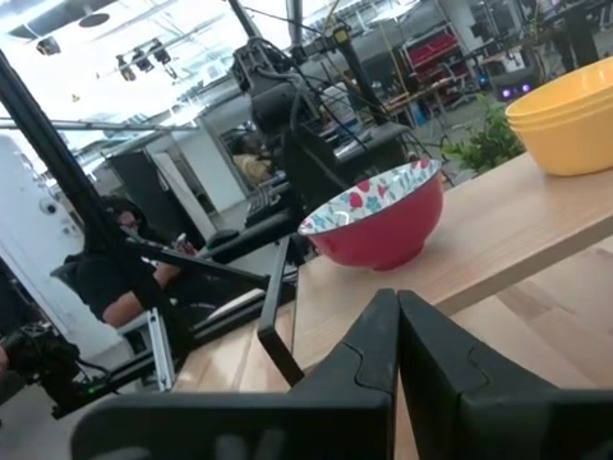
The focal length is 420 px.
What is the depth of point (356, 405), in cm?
3.5
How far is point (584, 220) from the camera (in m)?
0.251
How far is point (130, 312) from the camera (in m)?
1.633
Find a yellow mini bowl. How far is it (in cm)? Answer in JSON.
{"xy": [588, 106], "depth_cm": 27.4}
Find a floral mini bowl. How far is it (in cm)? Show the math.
Location: (369, 229)
Opposite edges: (323, 252), (442, 193)
Size in pixels = √((442 − 323)² + (252 − 193)²) = 133 px
Actual size ≈ 9.4 cm
Depth = focal length × actual size ÷ size in pixels = 420 × 9.4 ÷ 133 = 29.7 cm
